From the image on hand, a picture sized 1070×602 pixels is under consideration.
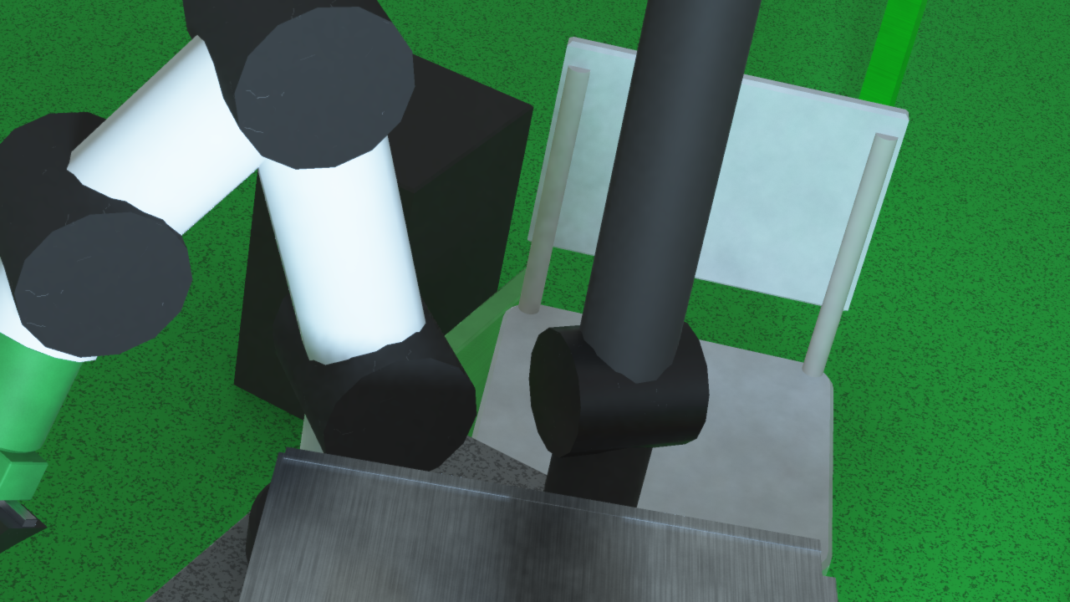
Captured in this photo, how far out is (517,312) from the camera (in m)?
2.598

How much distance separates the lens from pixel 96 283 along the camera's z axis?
3.986ft

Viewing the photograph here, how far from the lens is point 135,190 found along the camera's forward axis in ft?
3.935

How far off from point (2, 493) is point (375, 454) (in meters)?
0.243

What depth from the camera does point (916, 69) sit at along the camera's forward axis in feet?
14.665

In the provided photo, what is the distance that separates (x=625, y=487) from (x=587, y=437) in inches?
2.93

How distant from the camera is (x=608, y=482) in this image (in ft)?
4.491

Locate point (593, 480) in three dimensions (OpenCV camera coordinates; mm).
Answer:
(40, 123, 1368)

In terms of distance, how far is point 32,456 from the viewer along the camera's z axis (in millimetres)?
1279

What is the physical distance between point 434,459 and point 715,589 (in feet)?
1.082

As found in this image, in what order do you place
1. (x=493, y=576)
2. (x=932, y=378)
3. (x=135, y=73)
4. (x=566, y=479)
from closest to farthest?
1. (x=493, y=576)
2. (x=566, y=479)
3. (x=932, y=378)
4. (x=135, y=73)

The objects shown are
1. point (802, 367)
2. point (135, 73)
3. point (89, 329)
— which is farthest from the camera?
point (135, 73)

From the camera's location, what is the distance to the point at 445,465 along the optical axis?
1577mm

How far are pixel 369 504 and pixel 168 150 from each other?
25.7 cm

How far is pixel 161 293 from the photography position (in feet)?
4.064

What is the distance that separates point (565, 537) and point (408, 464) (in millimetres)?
280

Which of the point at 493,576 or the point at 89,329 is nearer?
the point at 493,576

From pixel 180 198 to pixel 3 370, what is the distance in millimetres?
164

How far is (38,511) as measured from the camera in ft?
9.200

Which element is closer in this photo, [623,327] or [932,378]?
[623,327]

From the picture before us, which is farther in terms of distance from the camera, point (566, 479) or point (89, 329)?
point (566, 479)

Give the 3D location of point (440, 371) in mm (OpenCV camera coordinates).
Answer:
(-63, 47, 1314)

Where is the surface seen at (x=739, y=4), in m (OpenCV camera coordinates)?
(0.121, -0.176, 1.180)
